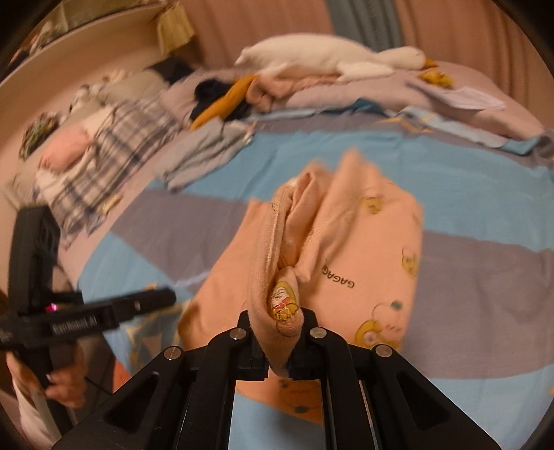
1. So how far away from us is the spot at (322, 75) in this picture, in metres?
~0.58 metres.
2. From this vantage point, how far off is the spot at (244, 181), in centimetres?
~37 centimetres.
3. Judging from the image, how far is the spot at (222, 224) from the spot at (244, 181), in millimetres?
~101 millimetres.
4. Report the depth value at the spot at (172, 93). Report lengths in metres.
~0.76 metres.
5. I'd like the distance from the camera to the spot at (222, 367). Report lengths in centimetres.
~6 centimetres.
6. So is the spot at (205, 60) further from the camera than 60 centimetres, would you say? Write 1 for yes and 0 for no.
1
